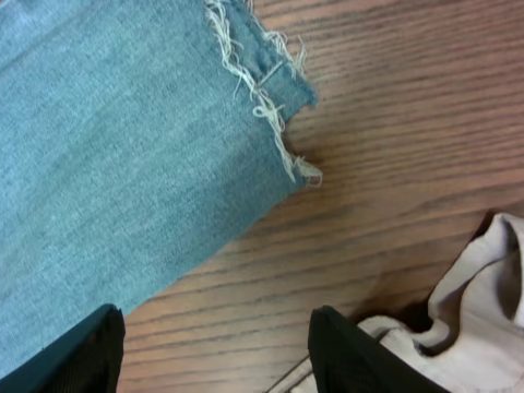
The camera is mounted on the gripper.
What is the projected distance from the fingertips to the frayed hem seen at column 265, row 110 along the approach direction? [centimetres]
Something like 10.5 centimetres.

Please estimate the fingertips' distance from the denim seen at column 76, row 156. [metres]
0.143 metres, roughly.

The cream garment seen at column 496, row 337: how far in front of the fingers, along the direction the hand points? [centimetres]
3.5 centimetres or so.

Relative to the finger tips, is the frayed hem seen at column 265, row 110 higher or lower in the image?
The frayed hem seen at column 265, row 110 is higher in the image.

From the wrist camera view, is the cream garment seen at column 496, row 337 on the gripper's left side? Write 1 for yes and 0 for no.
0

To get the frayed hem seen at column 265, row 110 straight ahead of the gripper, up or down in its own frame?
Move the gripper up.

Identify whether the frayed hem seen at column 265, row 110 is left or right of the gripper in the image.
Pretty sure it's right.

